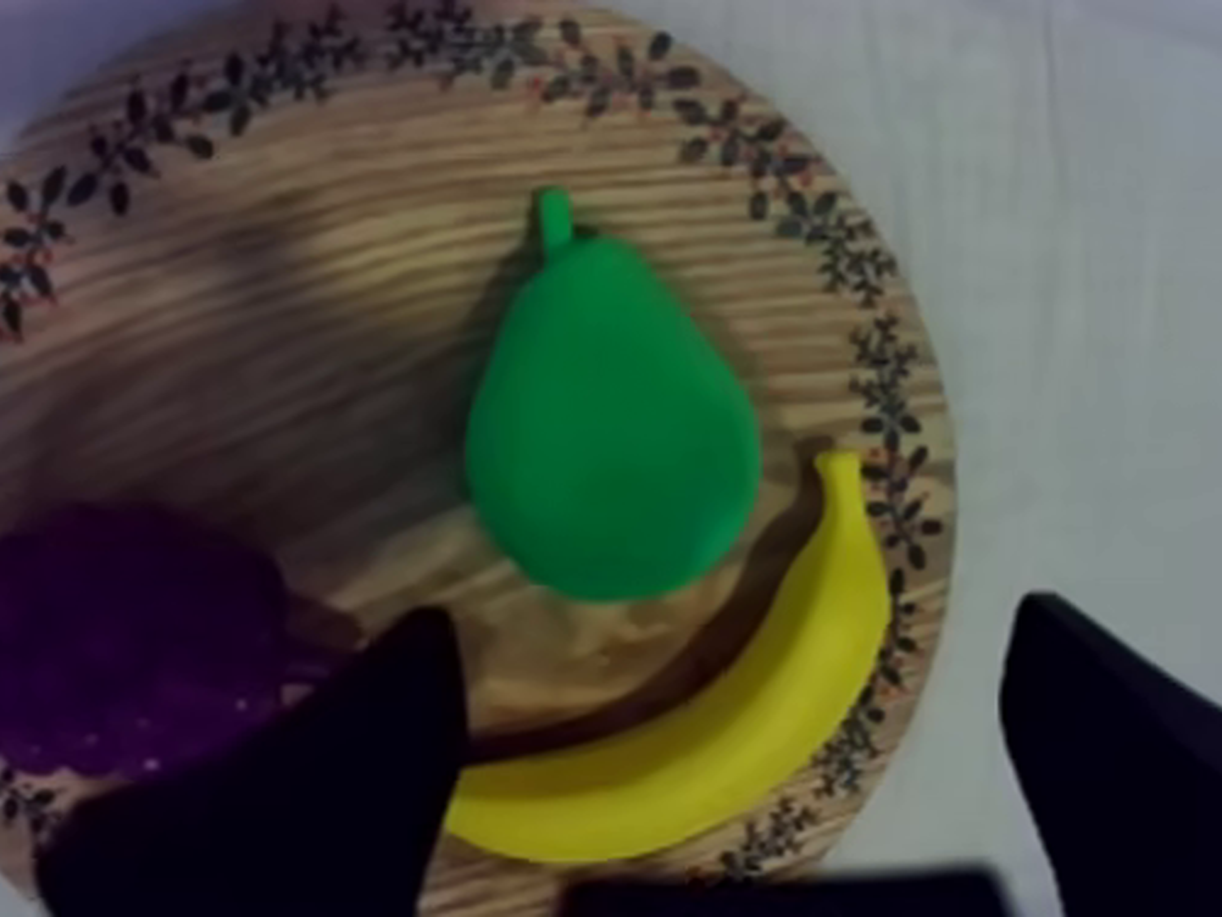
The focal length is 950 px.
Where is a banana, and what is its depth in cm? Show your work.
Position in the image: (711, 735)
Edges: (530, 861), (878, 552)
Size in pixels = √((878 − 530)² + (861 − 552)²) = 465 px
Physical size ≈ 13.6 cm
Distance from the camera = focal length × physical size ÷ size in pixels = 950 × 13.6 ÷ 465 = 27.8 cm
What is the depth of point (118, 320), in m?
0.20
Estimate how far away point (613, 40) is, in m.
0.23
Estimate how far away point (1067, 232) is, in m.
0.32
